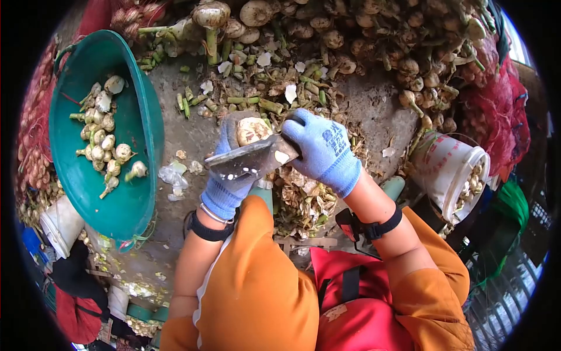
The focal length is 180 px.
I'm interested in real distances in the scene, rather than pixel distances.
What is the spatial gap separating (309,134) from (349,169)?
0.080 m

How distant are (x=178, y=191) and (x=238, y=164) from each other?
0.402 metres

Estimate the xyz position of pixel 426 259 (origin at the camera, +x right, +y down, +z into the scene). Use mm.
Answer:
(240, 141, 211)

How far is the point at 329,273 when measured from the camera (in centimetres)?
33.6

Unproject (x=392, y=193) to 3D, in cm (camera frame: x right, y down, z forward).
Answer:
(35.8, 5.4, 52.4)

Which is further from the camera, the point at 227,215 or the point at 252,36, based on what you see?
the point at 252,36

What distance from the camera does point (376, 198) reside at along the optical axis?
0.255 metres

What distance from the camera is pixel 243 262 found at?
0.189 meters

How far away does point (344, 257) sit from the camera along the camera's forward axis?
1.226 ft

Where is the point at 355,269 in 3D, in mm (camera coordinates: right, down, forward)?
(134, 177, 295)

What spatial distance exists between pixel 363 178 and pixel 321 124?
10.7 cm

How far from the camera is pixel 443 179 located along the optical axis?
1.203 feet

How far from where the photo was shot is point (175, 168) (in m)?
0.438

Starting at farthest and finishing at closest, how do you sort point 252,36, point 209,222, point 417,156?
point 417,156 → point 252,36 → point 209,222

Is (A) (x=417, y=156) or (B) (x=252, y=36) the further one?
(A) (x=417, y=156)

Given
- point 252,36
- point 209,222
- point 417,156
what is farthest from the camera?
point 417,156

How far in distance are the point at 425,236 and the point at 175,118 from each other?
72.3 centimetres

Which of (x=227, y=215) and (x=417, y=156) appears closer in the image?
(x=227, y=215)

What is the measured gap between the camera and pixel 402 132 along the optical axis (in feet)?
1.552

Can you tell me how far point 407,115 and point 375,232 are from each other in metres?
0.419

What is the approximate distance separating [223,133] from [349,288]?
0.333 meters

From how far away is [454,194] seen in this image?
0.313 m

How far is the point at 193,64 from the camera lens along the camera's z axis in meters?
0.328
